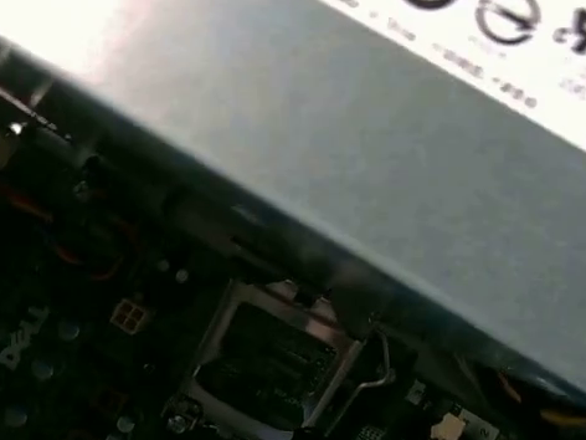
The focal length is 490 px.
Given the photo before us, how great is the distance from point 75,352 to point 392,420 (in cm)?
12.2

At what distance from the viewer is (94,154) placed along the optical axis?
0.627 ft

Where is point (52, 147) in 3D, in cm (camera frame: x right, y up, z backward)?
(-9.3, 2.8, -19.1)

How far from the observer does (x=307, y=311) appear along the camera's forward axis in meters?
0.159

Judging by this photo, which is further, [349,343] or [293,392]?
[293,392]

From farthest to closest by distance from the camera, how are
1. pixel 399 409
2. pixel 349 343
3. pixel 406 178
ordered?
1. pixel 399 409
2. pixel 349 343
3. pixel 406 178

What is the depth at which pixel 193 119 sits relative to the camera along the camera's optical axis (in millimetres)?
46

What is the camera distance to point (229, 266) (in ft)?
0.613

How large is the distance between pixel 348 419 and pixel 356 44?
16.2cm

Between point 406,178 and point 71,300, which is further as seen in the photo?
point 71,300

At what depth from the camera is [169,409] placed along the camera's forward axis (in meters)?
0.176

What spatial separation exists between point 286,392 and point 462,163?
0.153 metres

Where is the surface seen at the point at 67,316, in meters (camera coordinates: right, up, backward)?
(-0.085, -0.036, -0.181)

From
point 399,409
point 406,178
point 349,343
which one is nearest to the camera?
point 406,178

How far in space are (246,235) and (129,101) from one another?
0.148 m

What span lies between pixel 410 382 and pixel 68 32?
0.561ft

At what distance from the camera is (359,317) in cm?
15.6

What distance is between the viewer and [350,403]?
0.590ft

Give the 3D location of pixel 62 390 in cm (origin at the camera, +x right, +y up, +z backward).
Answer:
(-8.6, -6.4, -17.7)

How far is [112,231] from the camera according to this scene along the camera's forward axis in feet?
0.608

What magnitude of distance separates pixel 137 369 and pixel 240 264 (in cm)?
5.5

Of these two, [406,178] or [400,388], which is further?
[400,388]

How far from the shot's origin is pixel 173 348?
0.181 m
